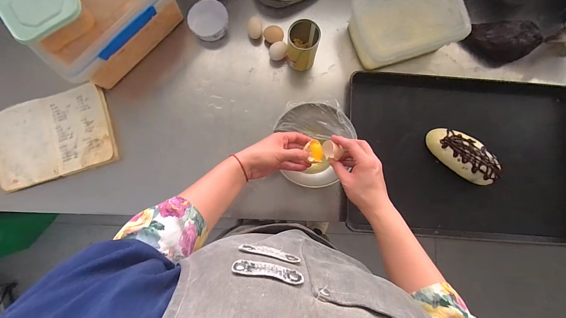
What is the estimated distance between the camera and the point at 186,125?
2.045ft

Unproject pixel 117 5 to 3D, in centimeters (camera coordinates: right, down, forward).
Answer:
(-36.0, -33.4, 53.2)

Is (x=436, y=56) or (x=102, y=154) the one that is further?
(x=436, y=56)

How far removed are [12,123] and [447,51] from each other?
1.111 m

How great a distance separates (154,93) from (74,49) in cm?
17.4

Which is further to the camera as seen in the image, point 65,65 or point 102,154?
point 102,154

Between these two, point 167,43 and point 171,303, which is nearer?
point 171,303

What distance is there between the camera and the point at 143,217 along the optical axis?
1.105 ft

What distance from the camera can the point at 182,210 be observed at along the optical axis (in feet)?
1.145

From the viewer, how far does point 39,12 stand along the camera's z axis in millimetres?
462

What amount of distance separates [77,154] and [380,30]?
0.778m

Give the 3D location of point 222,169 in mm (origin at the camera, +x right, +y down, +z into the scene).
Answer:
(-99, 18, 397)

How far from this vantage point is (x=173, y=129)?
62.3 cm

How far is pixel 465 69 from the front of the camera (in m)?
0.656

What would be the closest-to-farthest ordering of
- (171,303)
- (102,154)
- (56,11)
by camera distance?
(171,303), (56,11), (102,154)

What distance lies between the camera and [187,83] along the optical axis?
637mm

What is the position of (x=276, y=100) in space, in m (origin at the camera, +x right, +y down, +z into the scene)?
(-0.016, -0.155, 0.642)

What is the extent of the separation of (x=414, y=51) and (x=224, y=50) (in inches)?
18.69

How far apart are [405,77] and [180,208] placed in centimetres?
63.9

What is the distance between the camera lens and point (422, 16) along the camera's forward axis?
578mm

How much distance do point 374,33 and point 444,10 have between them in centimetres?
17.3

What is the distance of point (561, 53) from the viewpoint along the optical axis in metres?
0.675

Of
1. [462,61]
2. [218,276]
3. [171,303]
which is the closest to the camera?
[171,303]
